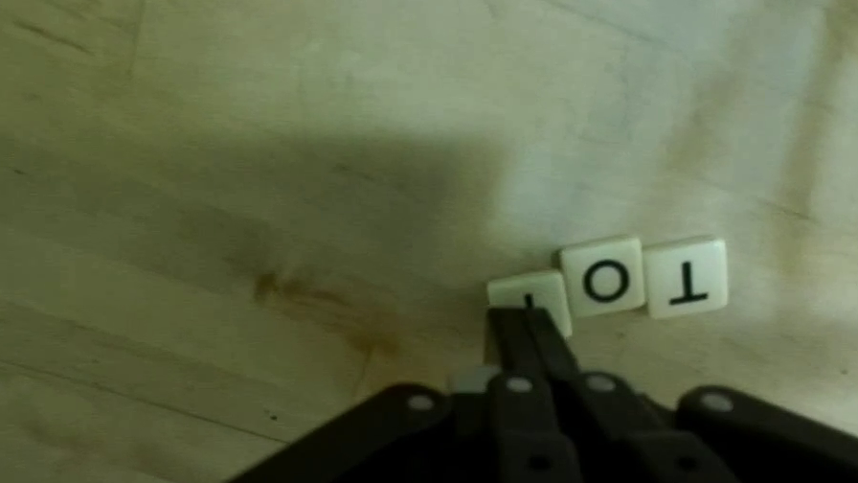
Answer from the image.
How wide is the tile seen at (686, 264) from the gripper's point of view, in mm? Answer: roughly 19 millimeters
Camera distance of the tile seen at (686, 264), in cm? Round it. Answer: roughly 17 centimeters
